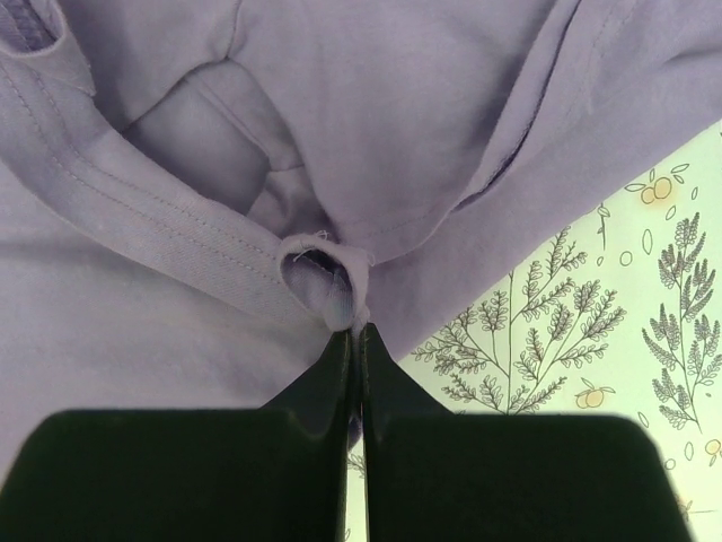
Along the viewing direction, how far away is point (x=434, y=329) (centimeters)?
19.4 cm from the camera.
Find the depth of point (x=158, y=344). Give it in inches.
That's 7.2 in.
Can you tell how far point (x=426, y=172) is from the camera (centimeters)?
It's about 17.2 cm away.
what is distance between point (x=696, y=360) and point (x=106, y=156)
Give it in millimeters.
That's roughly 262 mm.
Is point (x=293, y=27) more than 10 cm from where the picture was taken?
yep
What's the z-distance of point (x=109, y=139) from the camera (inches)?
The camera is 5.6 in from point (x=109, y=139).
